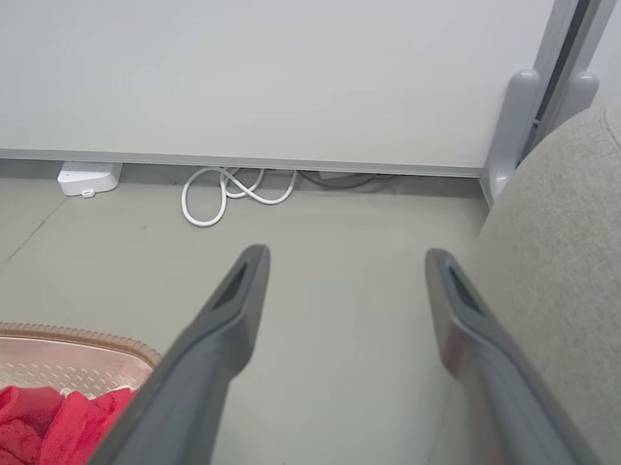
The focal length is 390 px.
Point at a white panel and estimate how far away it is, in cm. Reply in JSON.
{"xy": [241, 50], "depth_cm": 52.4}
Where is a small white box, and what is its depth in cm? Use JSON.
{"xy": [88, 177], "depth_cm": 68.9}
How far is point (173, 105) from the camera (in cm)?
58.7
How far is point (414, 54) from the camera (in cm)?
51.5
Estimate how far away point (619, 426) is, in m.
0.156
